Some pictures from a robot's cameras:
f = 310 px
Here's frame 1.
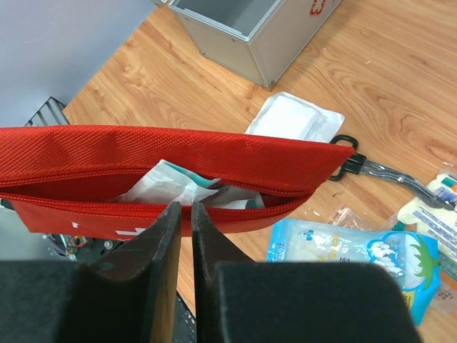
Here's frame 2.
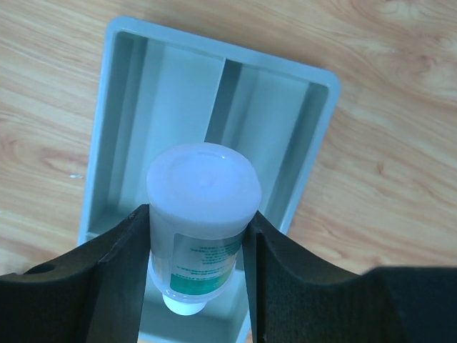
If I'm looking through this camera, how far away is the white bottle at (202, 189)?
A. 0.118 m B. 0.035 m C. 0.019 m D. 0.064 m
A.
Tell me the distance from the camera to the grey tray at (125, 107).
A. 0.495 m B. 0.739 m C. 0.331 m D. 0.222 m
D.
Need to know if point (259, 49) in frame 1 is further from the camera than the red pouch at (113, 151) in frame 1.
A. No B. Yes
B.
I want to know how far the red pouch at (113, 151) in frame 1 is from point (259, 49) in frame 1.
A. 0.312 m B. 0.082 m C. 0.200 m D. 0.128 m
A.
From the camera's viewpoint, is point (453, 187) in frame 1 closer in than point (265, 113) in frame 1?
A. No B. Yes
B.
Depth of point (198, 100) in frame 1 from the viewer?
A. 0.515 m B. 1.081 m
A.
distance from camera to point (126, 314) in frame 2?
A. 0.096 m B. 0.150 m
A.
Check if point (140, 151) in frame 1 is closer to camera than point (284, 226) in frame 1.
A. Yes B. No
A.
